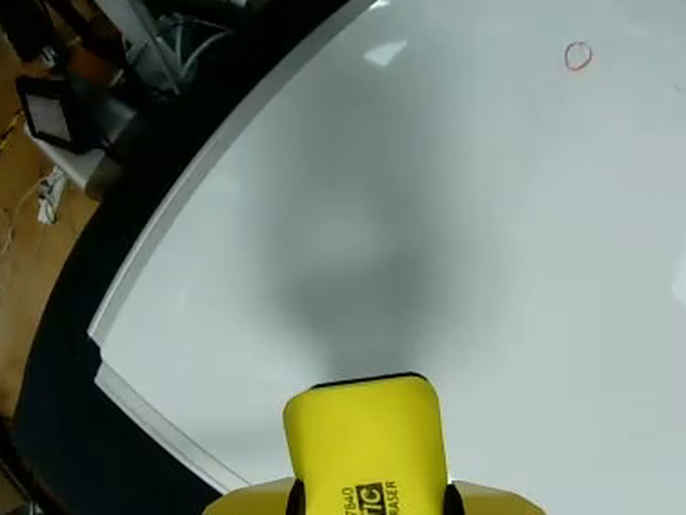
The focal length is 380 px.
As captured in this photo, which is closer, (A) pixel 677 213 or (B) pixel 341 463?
(B) pixel 341 463

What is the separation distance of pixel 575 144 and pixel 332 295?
0.602 ft

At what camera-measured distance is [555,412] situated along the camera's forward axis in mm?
184

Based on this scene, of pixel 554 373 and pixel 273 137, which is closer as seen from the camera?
pixel 554 373

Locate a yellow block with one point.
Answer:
(363, 495)

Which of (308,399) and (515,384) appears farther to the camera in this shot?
(515,384)

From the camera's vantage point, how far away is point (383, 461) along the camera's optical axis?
9.1 cm

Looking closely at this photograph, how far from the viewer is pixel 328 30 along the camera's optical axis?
9.25 inches

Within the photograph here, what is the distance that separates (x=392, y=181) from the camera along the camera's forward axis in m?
0.21

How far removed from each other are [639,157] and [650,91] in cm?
7.6

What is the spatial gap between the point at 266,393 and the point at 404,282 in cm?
9.7

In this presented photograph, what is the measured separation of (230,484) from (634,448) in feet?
0.86

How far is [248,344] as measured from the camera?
203 mm

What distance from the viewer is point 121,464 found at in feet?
0.66

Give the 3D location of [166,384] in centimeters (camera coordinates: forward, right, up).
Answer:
(20.2, -10.7, -7.1)

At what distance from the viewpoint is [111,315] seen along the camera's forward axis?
21.2cm

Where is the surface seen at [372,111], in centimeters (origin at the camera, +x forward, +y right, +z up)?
(22.1, 1.6, 8.9)

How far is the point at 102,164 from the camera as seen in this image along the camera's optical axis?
748mm
